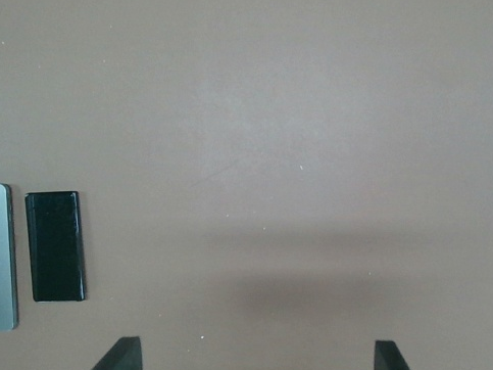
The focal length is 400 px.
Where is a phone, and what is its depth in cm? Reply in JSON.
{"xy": [53, 211], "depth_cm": 55.0}
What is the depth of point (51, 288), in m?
0.56
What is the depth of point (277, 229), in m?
0.56
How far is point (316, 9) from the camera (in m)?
0.53
